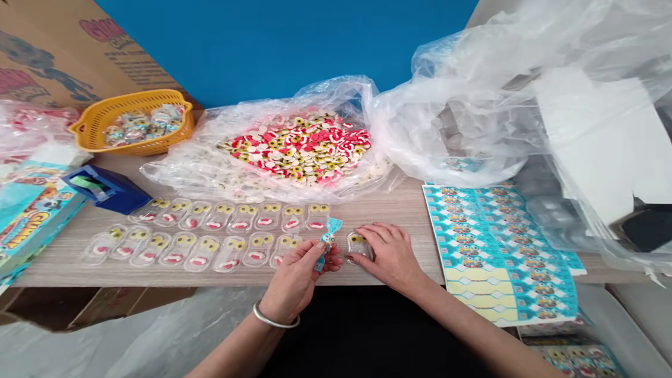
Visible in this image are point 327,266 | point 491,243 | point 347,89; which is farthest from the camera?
point 347,89

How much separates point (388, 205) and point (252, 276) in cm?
32.3

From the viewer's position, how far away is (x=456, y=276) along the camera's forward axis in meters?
0.332

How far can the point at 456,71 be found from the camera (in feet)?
1.119

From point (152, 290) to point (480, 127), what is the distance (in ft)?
4.875

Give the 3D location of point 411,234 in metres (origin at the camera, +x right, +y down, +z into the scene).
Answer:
(0.160, 0.125, 0.386)

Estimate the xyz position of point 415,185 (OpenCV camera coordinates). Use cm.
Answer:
(19.0, -1.2, 42.6)

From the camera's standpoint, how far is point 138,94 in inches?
19.43

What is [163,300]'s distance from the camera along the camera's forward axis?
94.4 cm

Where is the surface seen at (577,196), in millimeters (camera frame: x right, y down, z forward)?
(375, 15, 263)

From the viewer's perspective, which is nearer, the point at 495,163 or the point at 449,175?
the point at 449,175

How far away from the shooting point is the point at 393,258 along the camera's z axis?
29.4 centimetres

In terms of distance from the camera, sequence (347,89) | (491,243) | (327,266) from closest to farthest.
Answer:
(327,266)
(491,243)
(347,89)

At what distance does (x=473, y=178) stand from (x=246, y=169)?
489 millimetres

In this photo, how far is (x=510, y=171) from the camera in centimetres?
34.7

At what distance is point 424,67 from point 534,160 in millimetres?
343

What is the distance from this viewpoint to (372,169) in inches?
15.86

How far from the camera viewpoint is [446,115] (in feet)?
1.515

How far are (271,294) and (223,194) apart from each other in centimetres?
30.1

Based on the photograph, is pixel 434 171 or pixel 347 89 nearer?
pixel 434 171

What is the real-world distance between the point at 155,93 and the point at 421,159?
69.8 centimetres

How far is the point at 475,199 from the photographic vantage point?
0.401m

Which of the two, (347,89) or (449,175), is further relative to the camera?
(347,89)
